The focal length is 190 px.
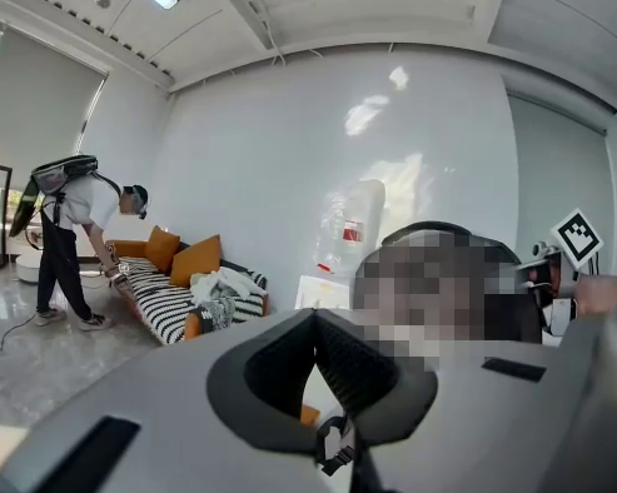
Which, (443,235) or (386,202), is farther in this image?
(386,202)

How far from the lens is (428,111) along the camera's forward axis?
3.206 ft

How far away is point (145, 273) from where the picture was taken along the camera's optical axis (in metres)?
1.375

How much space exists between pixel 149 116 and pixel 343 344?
3378mm

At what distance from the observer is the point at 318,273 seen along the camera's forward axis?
1039 mm

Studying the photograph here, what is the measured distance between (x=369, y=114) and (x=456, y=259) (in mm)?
1329

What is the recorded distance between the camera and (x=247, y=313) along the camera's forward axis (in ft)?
3.698

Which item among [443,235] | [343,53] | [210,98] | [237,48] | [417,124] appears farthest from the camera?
[210,98]

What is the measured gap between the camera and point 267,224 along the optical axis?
4.642ft

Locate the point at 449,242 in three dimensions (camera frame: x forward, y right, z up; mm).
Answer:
(259, 224, 1)

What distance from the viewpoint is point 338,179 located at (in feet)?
4.005

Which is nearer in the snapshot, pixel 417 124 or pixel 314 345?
pixel 314 345

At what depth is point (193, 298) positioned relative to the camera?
4.006ft

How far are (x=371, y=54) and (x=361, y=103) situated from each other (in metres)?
0.578

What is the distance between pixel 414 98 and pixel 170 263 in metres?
2.488

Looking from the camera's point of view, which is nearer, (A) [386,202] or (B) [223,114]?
(A) [386,202]

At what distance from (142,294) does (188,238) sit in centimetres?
79.1

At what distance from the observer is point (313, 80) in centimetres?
126.3

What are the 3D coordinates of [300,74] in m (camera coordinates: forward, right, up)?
(1.301, -0.074, 1.563)

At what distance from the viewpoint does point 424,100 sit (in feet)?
3.202

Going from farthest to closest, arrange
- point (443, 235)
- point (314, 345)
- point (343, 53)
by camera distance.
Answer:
point (343, 53)
point (443, 235)
point (314, 345)

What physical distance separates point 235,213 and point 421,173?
1436 millimetres

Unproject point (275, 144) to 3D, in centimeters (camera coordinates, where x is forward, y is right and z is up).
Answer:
(138.7, -27.1, 82.9)
